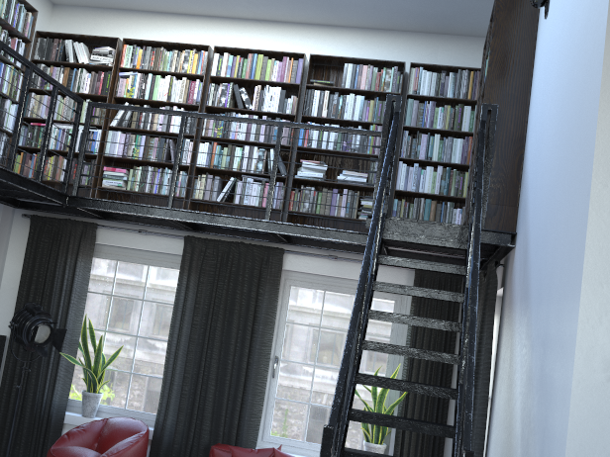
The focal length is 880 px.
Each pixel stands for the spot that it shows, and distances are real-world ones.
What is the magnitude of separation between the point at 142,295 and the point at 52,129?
1.79 metres

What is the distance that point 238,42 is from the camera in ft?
27.2

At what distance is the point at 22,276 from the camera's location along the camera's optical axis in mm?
8192

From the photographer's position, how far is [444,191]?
25.0 ft

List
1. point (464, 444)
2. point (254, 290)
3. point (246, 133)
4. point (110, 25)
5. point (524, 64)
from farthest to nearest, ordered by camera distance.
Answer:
point (110, 25), point (254, 290), point (246, 133), point (524, 64), point (464, 444)

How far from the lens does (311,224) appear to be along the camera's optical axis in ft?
26.2

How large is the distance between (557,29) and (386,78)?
3064 millimetres

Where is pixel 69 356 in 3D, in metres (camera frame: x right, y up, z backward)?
(-2.12, -1.16, -7.85)

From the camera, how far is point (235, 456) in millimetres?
7284

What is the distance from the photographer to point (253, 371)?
7769 mm

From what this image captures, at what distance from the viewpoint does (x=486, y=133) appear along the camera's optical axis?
589cm

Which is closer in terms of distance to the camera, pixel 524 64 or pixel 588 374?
pixel 588 374

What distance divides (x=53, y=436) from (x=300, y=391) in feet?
7.48

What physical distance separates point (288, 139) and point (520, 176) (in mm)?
2575

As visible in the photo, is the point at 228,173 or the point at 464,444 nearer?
the point at 464,444

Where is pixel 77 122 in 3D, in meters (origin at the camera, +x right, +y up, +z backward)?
(-1.94, 0.91, -7.33)

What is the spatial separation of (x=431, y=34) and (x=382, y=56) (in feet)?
1.58

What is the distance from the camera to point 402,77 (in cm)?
778

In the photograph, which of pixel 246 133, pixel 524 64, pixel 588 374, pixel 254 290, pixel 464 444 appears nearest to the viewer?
pixel 588 374

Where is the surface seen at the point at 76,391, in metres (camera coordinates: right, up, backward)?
(-2.16, -1.54, -8.23)

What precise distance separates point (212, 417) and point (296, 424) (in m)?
0.76

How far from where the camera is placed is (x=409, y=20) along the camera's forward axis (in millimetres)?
7808

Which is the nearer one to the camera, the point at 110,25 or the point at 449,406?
the point at 449,406
